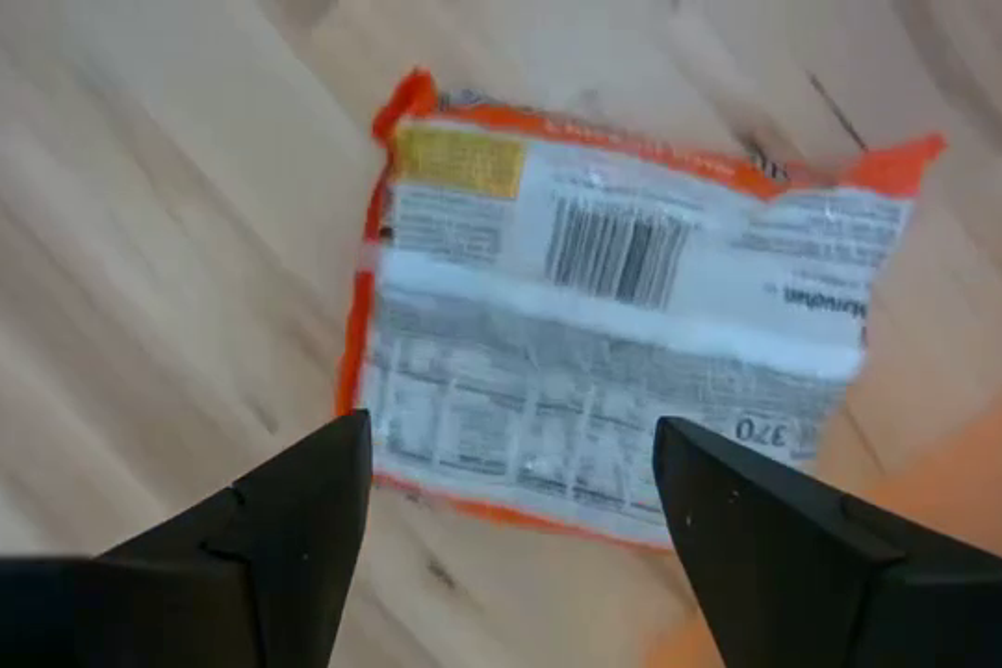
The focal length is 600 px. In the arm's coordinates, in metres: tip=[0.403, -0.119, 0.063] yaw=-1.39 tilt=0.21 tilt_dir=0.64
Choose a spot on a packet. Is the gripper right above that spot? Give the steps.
Packet: at (620, 305)
Spot straight below the gripper: (519, 379)
Offset right in the picture ≈ 0.023 m
Offset up in the picture ≈ 0.020 m
Picture right, in the arm's axes = (cos(yaw), sin(yaw)) = (cos(-1.39), sin(-1.39)) = (0.180, -0.984)
Picture up, in the arm's axes = (-sin(yaw), cos(yaw)) = (0.984, 0.180)
Move = offset right · picture right + offset up · picture up = 0.023 · (0.180, -0.984) + 0.020 · (0.984, 0.180) = (0.024, -0.019) m
Goal = tip + move = (0.403, -0.119) + (0.024, -0.019) = (0.427, -0.138) m
Distance to move = √(0.024² + (-0.019)²) = 0.031 m
Lined up (within 0.02 m)? 0.031 ≥ 0.02, so no
